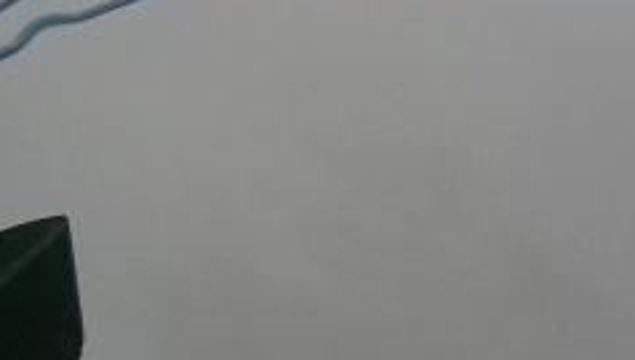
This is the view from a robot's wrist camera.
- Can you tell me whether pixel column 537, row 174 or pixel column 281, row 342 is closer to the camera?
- Pixel column 281, row 342
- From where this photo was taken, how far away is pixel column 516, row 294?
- 202 mm
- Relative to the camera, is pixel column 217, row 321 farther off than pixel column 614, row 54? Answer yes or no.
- No
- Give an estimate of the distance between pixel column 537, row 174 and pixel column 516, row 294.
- 56 mm
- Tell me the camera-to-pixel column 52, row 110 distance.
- 271 mm
